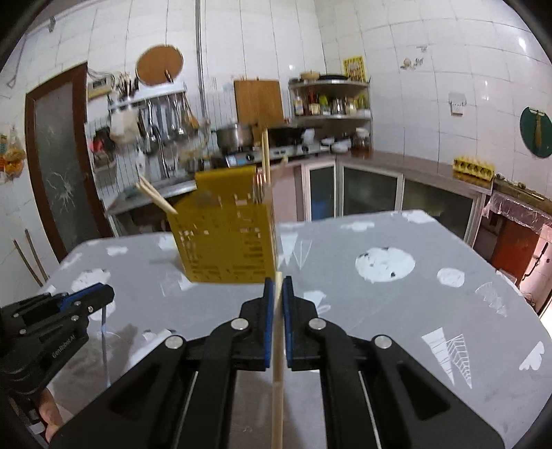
Question: Estimate how far from the lens the spot at pixel (258, 220) is.
Answer: 0.28 meters.

Question: Give me the depth of the spot at pixel (116, 320).
Answer: 0.24 meters.

Question: What is the depth value of the spot at pixel (371, 163)?
Answer: 1.23 meters.

